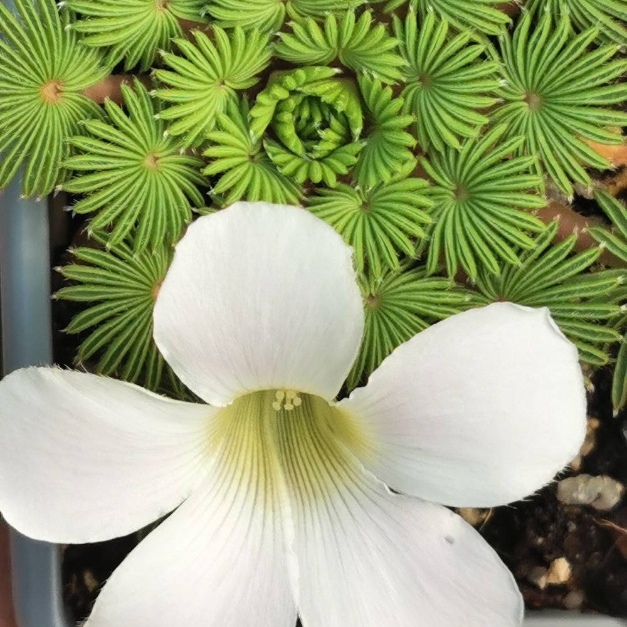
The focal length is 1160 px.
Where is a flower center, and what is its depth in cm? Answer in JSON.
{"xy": [287, 443], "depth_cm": 8.6}
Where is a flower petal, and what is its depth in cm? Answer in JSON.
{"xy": [474, 408], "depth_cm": 7.1}
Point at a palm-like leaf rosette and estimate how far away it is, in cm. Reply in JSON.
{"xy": [135, 173], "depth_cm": 8.4}
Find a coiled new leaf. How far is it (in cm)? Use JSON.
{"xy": [309, 123], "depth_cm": 8.3}
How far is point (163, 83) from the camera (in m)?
0.084
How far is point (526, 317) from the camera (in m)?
0.069
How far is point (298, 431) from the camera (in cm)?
8.7
